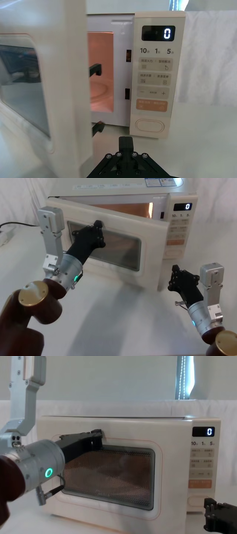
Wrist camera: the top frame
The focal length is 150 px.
more distant: pixel 133,137 or the orange button near 151,105:
pixel 133,137
closest between the control panel near 149,126 and pixel 217,107:
the control panel near 149,126
pixel 188,135 distance from viewpoint:
0.33 metres
point-to-point distance the orange button near 151,105–the control panel near 149,126:
0.05 metres
pixel 215,154 observed depth:
0.28 metres
sensor-to-pixel 186,83 distance:
0.55 metres
